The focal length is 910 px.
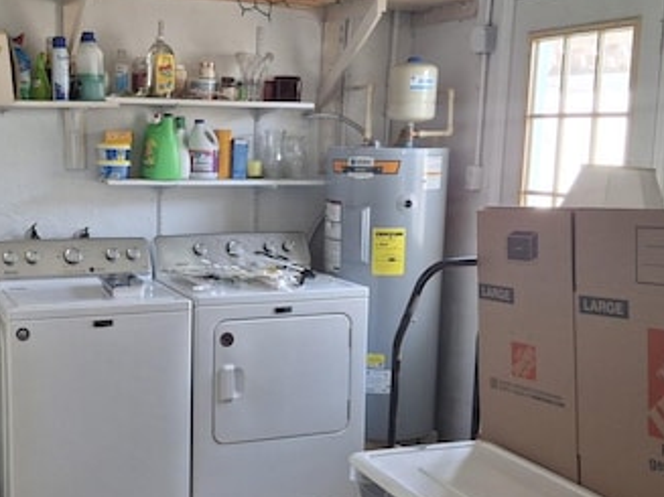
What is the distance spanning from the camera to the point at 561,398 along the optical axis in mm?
2129

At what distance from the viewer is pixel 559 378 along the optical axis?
2.13m

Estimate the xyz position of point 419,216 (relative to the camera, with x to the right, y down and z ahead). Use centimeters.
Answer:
(36, -13, 389)

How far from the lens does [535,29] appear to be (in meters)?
3.68

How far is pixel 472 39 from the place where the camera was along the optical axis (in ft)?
13.0

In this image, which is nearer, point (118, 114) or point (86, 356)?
point (86, 356)

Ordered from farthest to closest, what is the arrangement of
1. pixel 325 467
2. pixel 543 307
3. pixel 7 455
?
pixel 325 467
pixel 7 455
pixel 543 307

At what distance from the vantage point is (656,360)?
1.93m

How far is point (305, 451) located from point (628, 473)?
174 centimetres

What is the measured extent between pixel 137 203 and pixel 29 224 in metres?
0.47

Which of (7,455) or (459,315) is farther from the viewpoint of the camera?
(459,315)

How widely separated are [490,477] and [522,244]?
0.54 metres

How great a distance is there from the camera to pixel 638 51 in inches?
128

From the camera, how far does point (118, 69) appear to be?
371 centimetres

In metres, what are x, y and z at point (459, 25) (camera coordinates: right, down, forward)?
(0.54, -0.96, 4.09)

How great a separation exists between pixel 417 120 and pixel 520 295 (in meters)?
1.99

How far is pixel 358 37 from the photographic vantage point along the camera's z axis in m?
3.92

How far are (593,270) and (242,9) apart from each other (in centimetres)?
245

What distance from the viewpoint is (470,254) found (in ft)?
13.2

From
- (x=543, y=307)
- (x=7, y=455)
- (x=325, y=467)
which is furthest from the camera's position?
(x=325, y=467)

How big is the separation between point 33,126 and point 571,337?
2.45 metres

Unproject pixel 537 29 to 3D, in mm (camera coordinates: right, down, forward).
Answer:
(775, -839, 3669)

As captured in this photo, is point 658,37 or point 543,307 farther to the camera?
point 658,37
